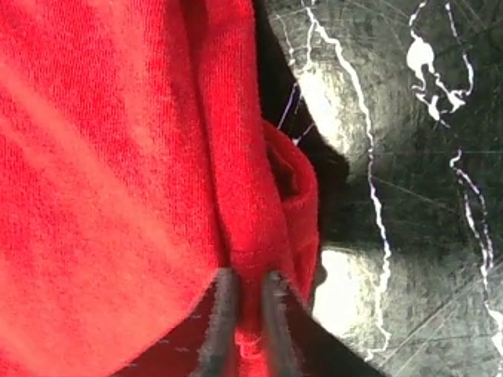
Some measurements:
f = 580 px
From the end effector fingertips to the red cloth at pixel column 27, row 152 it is 0.068 m.
